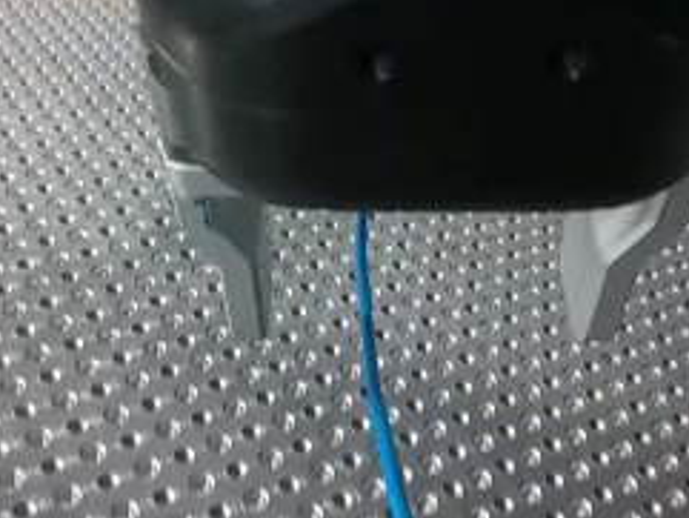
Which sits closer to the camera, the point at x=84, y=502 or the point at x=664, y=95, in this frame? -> The point at x=664, y=95.
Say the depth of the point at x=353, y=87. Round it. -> 8 cm.
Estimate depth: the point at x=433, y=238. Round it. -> 47 cm.
